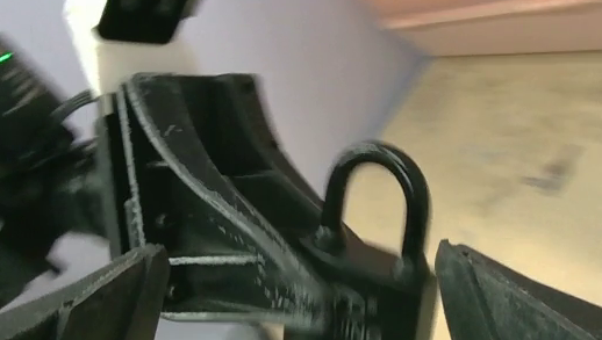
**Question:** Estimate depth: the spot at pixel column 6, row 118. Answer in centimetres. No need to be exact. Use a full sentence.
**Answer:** The spot at pixel column 6, row 118 is at a depth of 25 cm.

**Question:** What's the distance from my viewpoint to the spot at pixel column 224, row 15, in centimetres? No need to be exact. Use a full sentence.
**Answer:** The distance between the camera and the spot at pixel column 224, row 15 comes out to 72 cm.

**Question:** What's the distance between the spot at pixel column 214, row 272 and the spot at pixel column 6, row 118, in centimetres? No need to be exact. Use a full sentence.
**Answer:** The straight-line distance between the spot at pixel column 214, row 272 and the spot at pixel column 6, row 118 is 13 cm.

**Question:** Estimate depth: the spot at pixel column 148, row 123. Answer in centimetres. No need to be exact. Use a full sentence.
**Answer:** Relative to the camera, the spot at pixel column 148, row 123 sits at a depth of 20 cm.

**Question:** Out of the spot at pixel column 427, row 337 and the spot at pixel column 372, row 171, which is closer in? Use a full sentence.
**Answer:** Comparing the spot at pixel column 427, row 337 with the spot at pixel column 372, row 171, the nearer to the camera is the spot at pixel column 427, row 337.

